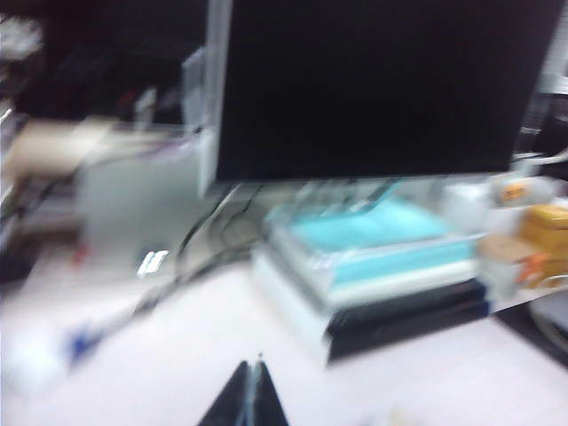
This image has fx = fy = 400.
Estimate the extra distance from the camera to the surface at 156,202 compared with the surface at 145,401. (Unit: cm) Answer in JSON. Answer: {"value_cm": 17.6}
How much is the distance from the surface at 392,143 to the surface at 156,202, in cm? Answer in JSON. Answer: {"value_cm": 33.0}
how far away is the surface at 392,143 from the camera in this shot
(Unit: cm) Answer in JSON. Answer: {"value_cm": 51.5}
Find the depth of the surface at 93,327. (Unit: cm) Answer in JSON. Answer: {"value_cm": 47.2}
